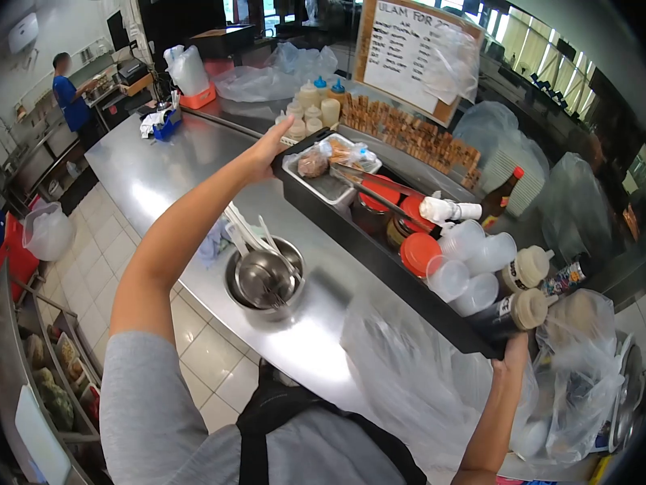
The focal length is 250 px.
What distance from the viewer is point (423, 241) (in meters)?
0.344

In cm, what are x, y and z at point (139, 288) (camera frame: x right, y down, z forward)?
(-17.9, 4.6, 19.1)

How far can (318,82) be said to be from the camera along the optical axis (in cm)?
72.9

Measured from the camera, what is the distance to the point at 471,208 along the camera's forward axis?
359 millimetres

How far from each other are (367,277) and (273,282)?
0.215m

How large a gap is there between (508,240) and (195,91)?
1353 millimetres

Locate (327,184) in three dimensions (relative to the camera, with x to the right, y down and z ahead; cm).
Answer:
(0.8, -9.1, 38.2)

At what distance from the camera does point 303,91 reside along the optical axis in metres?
0.708

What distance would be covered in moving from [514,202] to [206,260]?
3.649 ft

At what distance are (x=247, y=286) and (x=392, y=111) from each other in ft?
2.005

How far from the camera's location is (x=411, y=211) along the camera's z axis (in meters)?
0.362

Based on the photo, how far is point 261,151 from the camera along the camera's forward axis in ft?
1.108

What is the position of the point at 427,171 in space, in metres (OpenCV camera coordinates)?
(0.334, -0.224, 0.712)

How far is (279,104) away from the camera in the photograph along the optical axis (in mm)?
1153

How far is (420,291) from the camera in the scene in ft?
1.213

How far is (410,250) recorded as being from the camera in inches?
13.11

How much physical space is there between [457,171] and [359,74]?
40.4cm

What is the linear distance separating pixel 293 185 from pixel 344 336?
1.153 ft
